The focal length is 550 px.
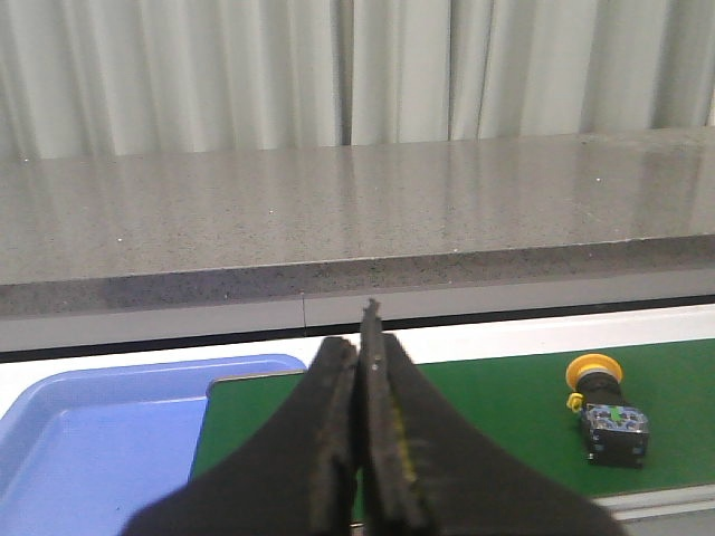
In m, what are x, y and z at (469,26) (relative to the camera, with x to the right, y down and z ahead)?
(0.230, -0.448, 1.138)

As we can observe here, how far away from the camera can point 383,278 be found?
24.75 inches

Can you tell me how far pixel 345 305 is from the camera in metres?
0.64

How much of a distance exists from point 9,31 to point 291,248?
80.9 cm

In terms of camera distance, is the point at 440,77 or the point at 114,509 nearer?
the point at 114,509

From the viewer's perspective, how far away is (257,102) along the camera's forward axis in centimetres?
116.0

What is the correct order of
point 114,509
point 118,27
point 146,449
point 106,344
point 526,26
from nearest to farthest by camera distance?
1. point 114,509
2. point 146,449
3. point 106,344
4. point 118,27
5. point 526,26

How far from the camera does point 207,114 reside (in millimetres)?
1159

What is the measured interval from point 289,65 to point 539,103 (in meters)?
0.56

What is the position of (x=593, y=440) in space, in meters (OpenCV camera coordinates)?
(0.150, 0.126, 0.353)

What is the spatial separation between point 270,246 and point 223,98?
0.63m

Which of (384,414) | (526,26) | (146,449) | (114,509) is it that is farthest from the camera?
(526,26)

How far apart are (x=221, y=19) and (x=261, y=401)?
0.92 m

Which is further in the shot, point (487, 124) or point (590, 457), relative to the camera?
point (487, 124)

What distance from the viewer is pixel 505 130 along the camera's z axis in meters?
1.25

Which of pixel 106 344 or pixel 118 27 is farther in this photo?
pixel 118 27

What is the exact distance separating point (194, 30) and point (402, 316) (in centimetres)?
76.8

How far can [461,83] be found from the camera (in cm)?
119.4

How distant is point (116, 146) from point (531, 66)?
2.974 ft

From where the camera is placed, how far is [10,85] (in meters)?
1.10

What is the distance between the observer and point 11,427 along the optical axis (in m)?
0.46

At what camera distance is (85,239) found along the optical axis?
700mm

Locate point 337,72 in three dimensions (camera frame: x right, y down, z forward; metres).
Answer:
(-0.043, -0.363, 1.165)
